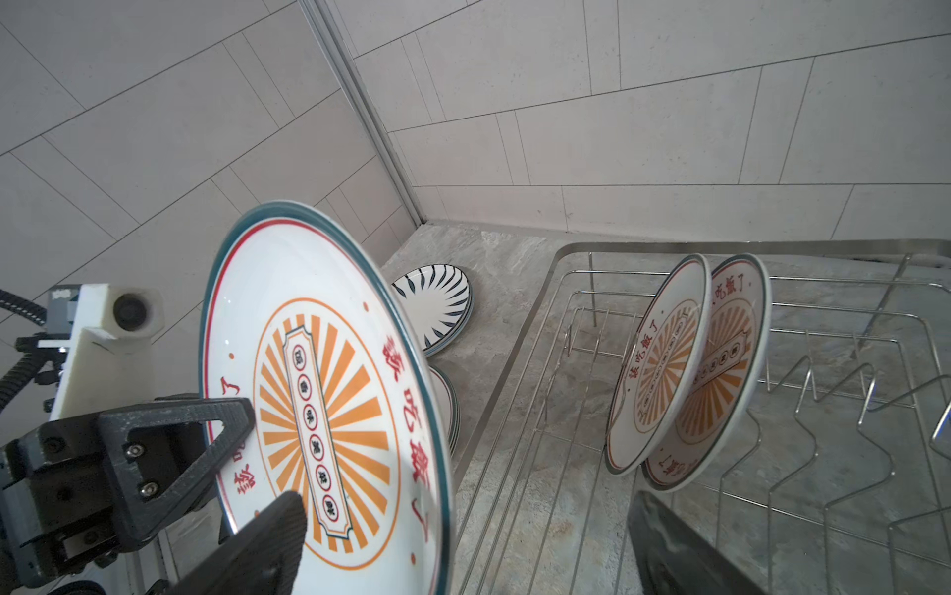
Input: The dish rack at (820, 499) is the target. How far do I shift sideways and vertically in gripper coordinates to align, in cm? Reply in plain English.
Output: To center the dish rack at (820, 499) on the tool axis, the gripper moves 29.2 centimeters right and 15.0 centimeters down.
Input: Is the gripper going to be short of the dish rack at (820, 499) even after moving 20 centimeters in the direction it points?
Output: No.
